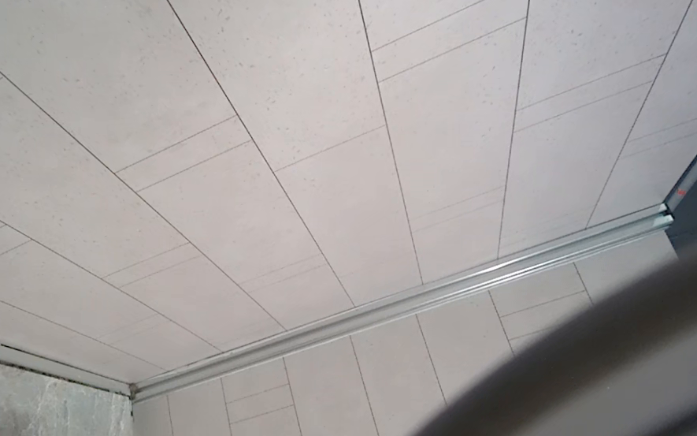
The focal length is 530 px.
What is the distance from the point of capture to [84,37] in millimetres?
354

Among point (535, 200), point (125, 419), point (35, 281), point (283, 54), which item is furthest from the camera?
point (125, 419)

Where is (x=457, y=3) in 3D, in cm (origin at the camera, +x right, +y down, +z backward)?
(7.5, -14.9, -45.0)

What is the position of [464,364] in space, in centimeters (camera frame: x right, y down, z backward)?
(18.2, 23.1, -91.2)

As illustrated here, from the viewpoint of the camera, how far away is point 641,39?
1.828ft

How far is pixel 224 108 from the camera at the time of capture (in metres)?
0.46

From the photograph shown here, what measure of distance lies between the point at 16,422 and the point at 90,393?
18.6cm

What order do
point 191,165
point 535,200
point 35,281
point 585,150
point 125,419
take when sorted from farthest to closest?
1. point 125,419
2. point 535,200
3. point 585,150
4. point 35,281
5. point 191,165

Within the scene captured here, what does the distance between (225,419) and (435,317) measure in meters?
0.42

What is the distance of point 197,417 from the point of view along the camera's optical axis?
954 millimetres

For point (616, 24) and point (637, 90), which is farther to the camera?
point (637, 90)

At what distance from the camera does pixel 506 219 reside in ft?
2.69

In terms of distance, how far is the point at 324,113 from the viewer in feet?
1.66

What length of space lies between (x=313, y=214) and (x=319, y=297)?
0.842 ft

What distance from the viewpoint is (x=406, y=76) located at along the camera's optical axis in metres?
0.50

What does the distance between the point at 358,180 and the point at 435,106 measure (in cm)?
11.5

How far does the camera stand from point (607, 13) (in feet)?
1.68

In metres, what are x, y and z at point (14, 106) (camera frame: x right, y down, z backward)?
(-0.259, -0.083, -0.377)

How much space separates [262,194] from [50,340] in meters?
0.43

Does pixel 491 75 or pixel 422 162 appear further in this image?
pixel 422 162

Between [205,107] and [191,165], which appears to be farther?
[191,165]

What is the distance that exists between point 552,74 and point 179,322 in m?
0.58

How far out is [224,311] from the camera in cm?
81.8
